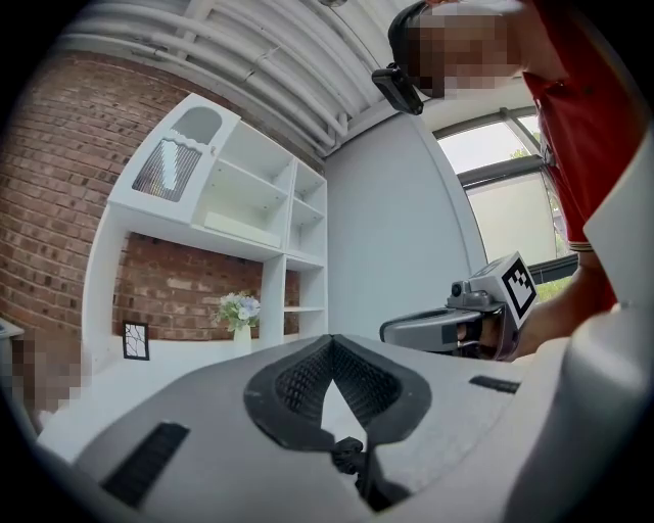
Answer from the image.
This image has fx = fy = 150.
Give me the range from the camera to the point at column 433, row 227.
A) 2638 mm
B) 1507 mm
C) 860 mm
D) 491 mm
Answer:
C
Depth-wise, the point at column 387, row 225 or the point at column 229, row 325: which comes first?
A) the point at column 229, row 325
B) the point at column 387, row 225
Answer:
A
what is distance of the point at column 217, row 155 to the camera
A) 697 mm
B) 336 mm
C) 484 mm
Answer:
C
